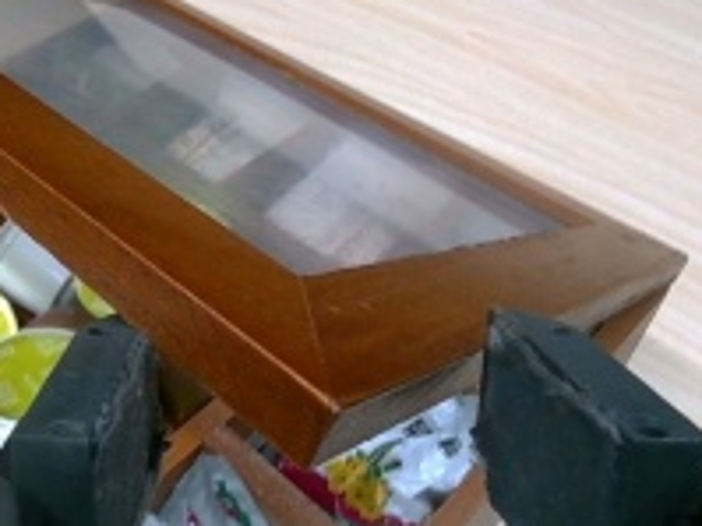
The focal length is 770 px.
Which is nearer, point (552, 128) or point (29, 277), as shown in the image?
point (29, 277)

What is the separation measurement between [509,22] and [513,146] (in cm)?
10.8

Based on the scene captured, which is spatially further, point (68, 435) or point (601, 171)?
point (601, 171)

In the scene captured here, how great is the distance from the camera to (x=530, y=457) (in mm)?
82

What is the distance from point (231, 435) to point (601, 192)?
221 mm

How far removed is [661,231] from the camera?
0.33 meters

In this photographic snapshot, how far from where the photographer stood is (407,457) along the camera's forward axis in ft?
0.68

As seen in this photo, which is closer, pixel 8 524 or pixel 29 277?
pixel 8 524

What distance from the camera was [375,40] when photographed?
1.400 ft

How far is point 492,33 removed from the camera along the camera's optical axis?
0.44 meters

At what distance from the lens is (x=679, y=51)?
431 millimetres

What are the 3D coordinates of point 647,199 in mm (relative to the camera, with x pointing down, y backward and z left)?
(-26, -348, -125)

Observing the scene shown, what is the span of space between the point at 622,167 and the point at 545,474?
1.007ft

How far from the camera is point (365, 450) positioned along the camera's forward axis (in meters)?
0.21

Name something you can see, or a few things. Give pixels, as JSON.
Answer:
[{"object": "lid", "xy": [213, 121]}]

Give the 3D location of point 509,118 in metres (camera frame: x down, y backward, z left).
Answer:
(-0.068, -0.384, -0.074)

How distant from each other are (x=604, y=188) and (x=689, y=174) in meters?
0.04

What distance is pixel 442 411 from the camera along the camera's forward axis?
0.22m
